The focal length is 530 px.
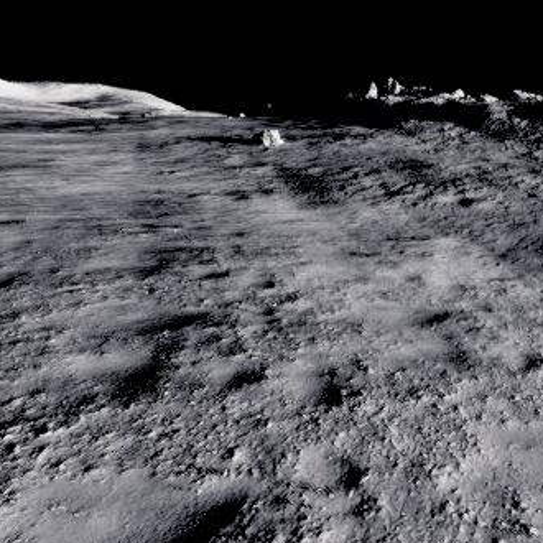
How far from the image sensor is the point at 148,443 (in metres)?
5.09

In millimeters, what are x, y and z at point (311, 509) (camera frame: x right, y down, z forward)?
(346, 1923, 4266)

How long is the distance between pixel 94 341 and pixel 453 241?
10800mm

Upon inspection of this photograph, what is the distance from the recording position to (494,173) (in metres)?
25.3

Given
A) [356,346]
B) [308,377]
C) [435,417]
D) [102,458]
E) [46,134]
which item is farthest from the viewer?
[46,134]

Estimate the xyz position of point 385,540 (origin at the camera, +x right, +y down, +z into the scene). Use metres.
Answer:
(0.89, 2.06, 3.94)

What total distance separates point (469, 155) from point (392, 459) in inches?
1199

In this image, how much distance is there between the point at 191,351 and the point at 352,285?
13.7 ft

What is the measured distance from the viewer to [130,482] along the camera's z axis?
4.59 m

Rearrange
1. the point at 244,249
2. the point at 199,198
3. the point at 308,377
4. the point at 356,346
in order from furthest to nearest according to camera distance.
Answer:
the point at 199,198, the point at 244,249, the point at 356,346, the point at 308,377

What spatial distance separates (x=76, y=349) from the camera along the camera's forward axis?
6.90 meters

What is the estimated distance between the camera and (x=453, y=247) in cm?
1395

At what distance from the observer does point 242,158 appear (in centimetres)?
2973

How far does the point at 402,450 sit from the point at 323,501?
3.53 feet

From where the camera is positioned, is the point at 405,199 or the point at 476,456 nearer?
the point at 476,456

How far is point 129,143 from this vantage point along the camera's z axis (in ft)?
115

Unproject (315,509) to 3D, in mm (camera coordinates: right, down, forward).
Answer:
(372, 1925, 4265)

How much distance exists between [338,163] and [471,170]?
7109mm

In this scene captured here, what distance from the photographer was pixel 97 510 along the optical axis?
429cm

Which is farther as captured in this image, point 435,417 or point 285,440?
point 435,417

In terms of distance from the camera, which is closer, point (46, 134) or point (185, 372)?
point (185, 372)

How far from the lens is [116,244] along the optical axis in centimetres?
1184

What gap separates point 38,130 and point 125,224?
3258 cm
